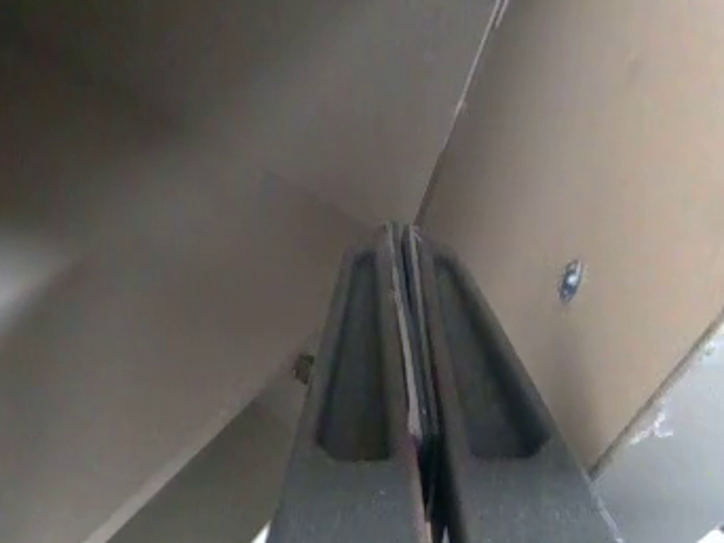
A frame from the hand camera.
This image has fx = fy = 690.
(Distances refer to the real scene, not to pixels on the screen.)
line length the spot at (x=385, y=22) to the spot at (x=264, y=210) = 0.161 m
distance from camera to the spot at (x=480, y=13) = 0.413 m
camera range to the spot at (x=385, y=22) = 0.447 m
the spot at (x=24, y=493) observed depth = 0.307 m
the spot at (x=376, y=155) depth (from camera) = 0.500 m
